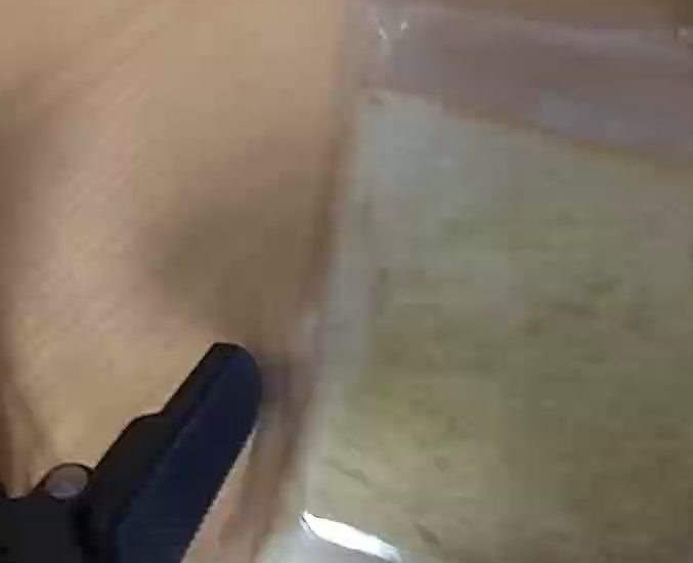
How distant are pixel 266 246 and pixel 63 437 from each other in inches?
2.74

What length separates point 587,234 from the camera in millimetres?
110

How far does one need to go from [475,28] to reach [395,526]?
10.1 cm

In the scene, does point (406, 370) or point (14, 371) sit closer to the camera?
point (406, 370)

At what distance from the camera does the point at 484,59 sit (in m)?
0.12

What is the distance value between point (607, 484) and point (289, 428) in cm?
6.1

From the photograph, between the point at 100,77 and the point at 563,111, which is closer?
the point at 563,111

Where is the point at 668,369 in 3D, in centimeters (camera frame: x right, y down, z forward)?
(5.8, 1.8, 10.5)

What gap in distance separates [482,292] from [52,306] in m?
0.10

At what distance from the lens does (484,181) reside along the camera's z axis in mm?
115

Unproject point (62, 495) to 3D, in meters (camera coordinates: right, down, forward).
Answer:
(-0.040, 0.030, 0.077)

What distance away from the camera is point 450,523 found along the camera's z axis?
0.11m

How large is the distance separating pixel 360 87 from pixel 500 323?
2.13 inches

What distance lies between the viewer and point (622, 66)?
4.32 inches

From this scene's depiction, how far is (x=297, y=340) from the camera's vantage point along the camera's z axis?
12.3 cm

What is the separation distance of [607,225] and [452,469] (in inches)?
2.15

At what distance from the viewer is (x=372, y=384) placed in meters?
0.12

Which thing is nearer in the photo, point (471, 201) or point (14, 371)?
point (471, 201)

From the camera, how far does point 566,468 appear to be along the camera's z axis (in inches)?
4.30

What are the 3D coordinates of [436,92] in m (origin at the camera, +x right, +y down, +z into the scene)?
(0.017, -0.037, 0.119)

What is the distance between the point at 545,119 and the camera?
113 millimetres
